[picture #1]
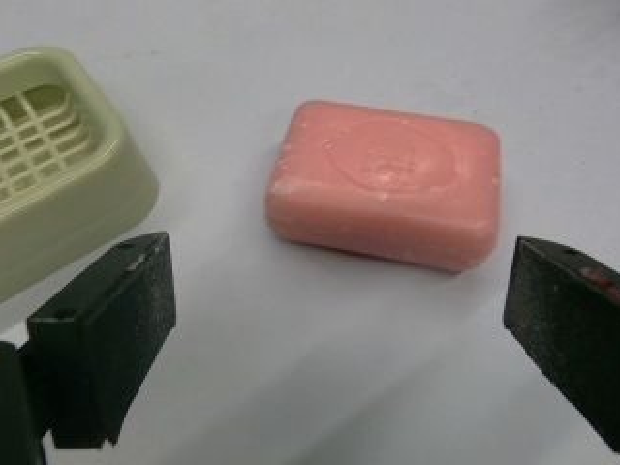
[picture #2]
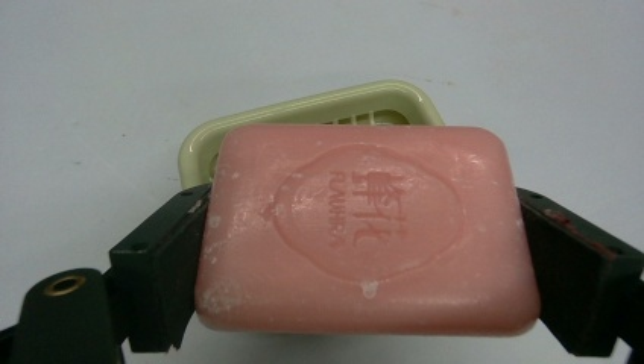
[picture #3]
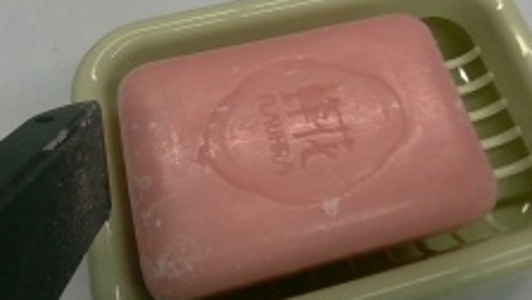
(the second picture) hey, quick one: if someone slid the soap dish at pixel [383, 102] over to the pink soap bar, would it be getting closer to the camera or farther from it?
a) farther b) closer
b
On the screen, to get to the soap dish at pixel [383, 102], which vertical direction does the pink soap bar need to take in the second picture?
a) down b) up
b
